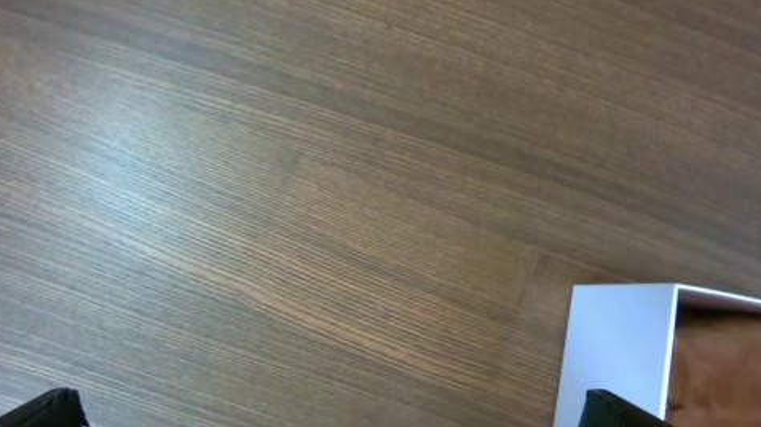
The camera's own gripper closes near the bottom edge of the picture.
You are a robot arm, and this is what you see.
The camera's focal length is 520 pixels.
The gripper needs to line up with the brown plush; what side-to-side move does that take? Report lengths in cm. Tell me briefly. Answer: Estimate: 20.5 centimeters right.
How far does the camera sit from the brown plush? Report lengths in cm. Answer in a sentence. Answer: The brown plush sits about 24.7 centimeters away.
